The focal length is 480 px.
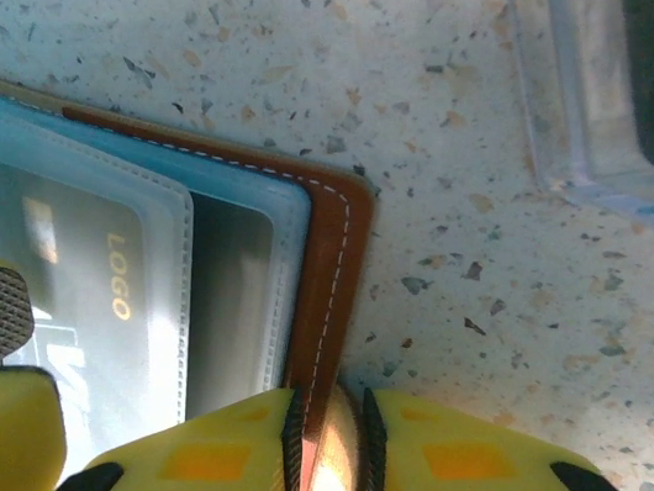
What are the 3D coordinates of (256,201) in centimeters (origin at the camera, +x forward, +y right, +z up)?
(7.5, -1.1, 0.7)

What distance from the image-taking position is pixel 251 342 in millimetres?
86

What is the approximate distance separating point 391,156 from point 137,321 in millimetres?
51

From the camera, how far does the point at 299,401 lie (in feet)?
0.277

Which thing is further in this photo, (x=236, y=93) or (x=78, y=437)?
(x=78, y=437)

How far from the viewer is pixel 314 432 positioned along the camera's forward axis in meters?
0.096

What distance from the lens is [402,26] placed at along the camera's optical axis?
0.067m

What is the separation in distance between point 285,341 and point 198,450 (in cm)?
2.3

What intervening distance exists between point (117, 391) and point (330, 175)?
5.8 cm

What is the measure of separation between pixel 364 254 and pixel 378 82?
0.028 m

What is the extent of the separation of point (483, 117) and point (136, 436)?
0.280 feet

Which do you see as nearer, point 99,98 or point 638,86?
point 638,86

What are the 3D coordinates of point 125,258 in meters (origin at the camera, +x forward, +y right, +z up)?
(0.079, -0.033, -0.002)

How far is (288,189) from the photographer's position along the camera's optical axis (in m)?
0.075

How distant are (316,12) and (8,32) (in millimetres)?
61

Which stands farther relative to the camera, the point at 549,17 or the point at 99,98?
the point at 99,98

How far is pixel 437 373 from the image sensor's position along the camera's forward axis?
0.087 m

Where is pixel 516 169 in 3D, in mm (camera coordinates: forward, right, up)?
(69, 27, 11)

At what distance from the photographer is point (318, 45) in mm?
71

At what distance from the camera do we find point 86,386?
3.73 inches

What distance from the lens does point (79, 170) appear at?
3.06 inches
